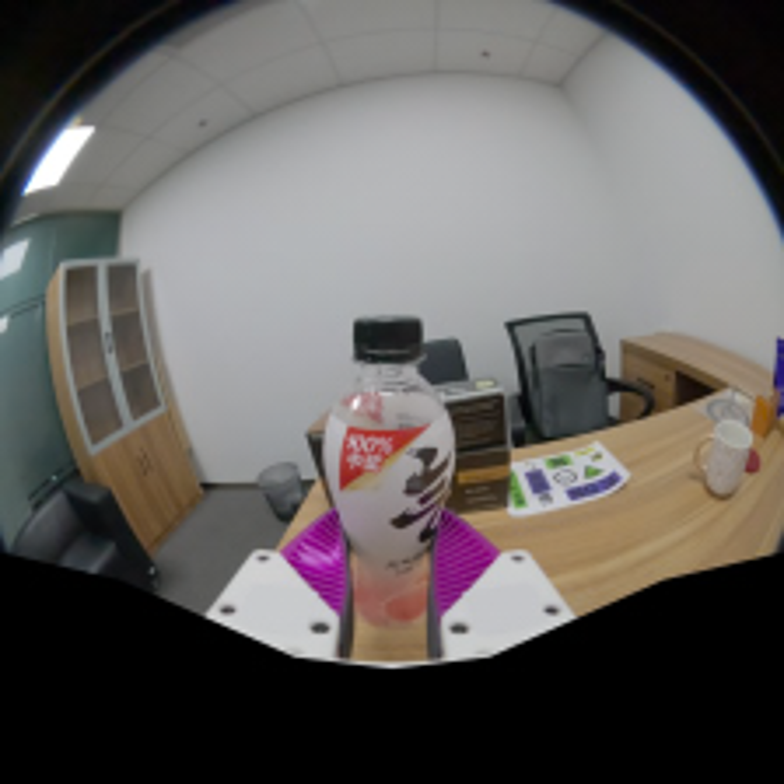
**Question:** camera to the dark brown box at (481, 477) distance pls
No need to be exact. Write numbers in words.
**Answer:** Thirty-seven centimetres.

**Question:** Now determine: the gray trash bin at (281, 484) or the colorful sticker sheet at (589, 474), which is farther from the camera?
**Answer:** The gray trash bin.

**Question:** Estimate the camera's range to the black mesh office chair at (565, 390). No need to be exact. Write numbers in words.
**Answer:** One hundred centimetres.

